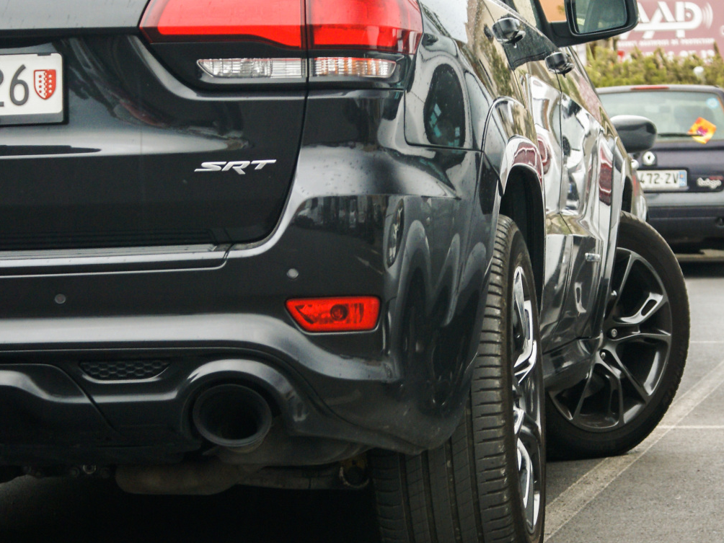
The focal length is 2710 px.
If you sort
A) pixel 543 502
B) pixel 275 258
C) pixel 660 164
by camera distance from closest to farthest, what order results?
pixel 275 258 < pixel 543 502 < pixel 660 164

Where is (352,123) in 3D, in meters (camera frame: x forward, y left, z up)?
(4.88, 0.02, 0.27)

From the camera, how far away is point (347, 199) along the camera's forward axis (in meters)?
4.83

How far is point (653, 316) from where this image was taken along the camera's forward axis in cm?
941

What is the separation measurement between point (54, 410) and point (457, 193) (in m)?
0.92

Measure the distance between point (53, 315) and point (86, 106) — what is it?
1.29ft

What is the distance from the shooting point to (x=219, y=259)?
482cm

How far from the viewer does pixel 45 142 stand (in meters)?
4.94

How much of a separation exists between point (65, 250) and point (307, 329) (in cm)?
47

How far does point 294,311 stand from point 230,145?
322 millimetres

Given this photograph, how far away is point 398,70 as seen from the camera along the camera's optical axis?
498 cm

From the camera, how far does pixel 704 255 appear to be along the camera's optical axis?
29.3 m

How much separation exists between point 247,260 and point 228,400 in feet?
0.90

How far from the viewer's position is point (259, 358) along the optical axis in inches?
190

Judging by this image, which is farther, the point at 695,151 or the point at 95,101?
the point at 695,151

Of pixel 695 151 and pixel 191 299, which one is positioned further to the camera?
pixel 695 151

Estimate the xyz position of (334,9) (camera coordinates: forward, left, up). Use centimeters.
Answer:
(486, 5, 47)

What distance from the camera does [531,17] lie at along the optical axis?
850 cm

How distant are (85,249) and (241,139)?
0.35m

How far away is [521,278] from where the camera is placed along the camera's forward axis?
6.32 m

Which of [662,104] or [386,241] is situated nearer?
[386,241]

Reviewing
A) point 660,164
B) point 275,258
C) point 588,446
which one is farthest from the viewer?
point 660,164

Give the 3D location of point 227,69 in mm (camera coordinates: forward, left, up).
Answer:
(4873, 242, 363)
